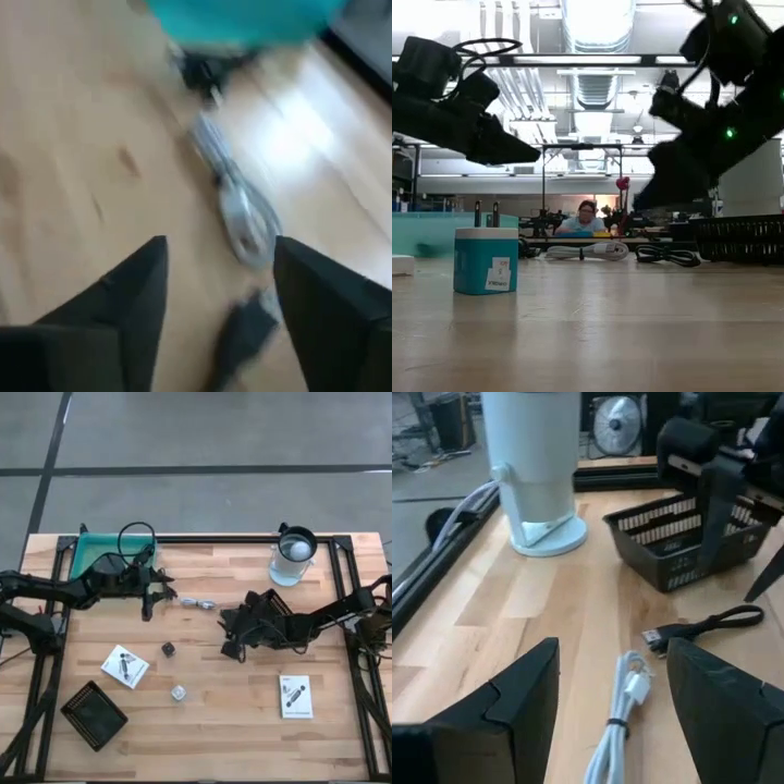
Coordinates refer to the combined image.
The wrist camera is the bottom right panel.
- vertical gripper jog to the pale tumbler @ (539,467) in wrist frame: up 5.1 centimetres
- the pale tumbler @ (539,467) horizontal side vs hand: left
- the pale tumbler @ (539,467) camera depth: 37.8 centimetres
